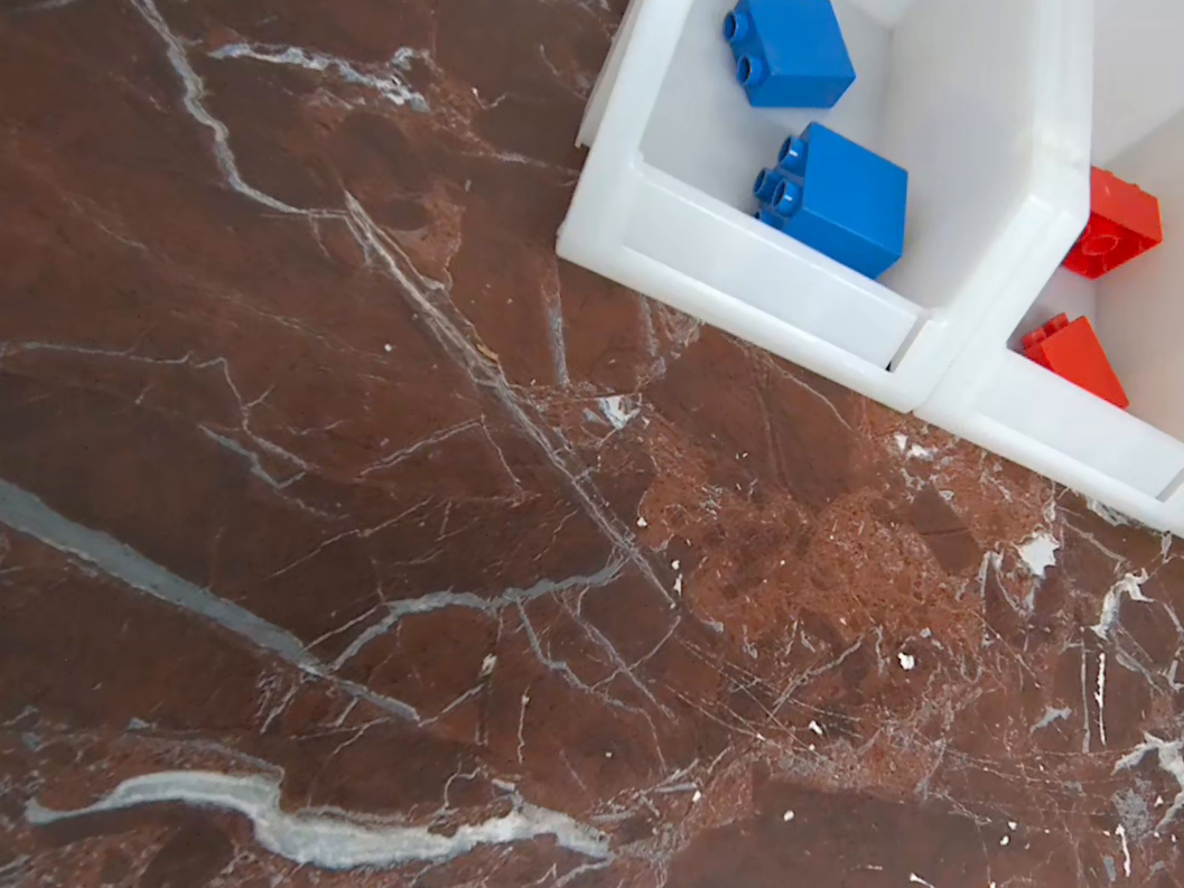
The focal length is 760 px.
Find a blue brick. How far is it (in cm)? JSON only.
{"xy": [781, 29], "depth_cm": 26.4}
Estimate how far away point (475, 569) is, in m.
0.202
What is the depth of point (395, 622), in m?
0.192
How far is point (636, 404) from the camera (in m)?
0.232
